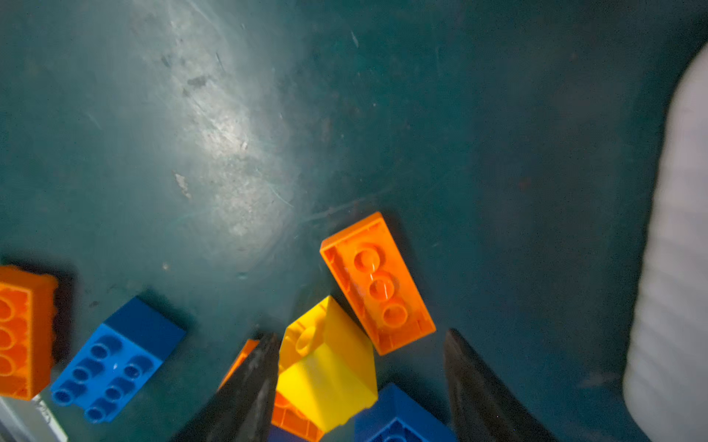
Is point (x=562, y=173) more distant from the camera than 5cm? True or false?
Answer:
True.
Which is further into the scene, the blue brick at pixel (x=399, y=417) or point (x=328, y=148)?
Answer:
The blue brick at pixel (x=399, y=417) is more distant.
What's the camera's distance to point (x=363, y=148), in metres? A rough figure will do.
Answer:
It's roughly 0.11m from the lens.
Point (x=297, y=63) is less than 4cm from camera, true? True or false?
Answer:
False.
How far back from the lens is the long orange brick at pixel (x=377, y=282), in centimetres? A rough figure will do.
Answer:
12cm from the camera.
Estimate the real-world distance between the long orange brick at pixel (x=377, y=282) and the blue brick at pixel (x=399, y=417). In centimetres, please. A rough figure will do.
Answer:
I'd say 7cm.
